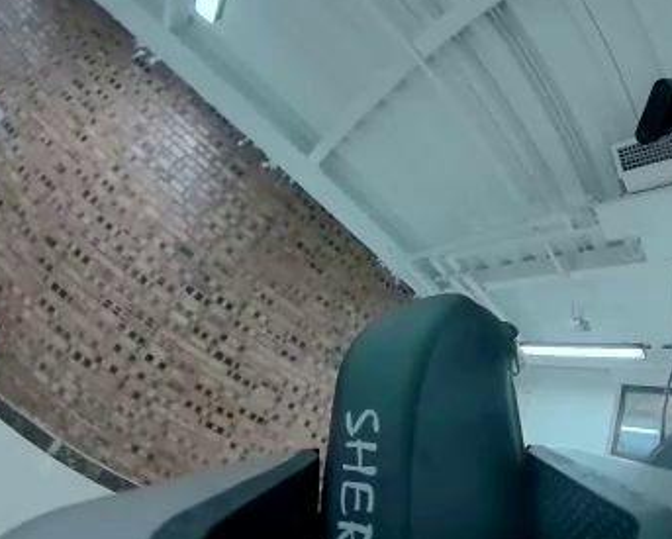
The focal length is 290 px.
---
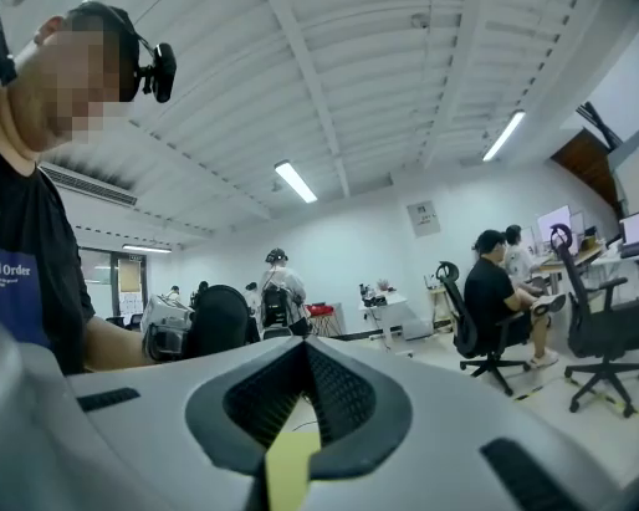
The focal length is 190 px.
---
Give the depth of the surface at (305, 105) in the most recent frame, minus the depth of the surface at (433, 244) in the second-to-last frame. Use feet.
-3.8 ft.
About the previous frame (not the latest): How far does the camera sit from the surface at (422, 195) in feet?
7.8 ft.
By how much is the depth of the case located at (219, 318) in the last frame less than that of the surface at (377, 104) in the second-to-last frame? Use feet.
5.8 ft.
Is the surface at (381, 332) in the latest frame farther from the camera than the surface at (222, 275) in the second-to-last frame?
Yes.
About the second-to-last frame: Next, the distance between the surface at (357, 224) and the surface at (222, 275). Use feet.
3.9 ft.
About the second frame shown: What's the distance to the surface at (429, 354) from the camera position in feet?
6.9 ft.
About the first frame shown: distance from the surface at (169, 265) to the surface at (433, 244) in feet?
7.3 ft.
